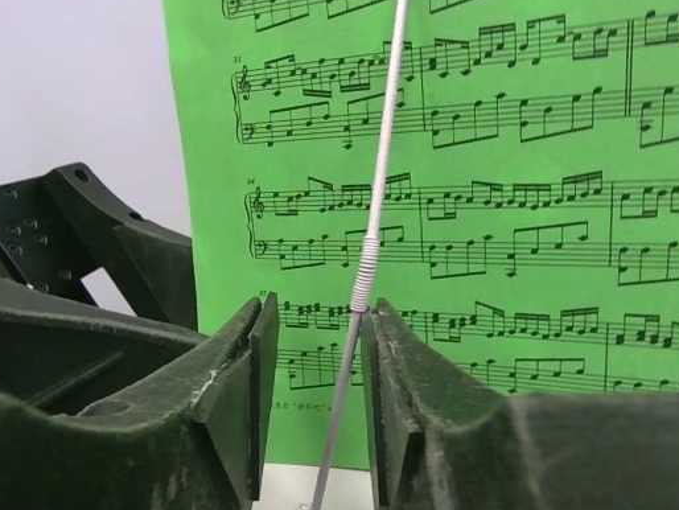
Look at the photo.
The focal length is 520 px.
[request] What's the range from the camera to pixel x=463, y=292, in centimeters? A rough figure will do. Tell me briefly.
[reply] Close to 16 cm.
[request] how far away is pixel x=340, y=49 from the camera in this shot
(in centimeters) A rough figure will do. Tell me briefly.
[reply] 15 cm, roughly.
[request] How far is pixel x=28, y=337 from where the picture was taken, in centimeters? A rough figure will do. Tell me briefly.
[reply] 16 cm, roughly.
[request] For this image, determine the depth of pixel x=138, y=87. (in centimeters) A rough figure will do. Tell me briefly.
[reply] 68 cm, roughly.
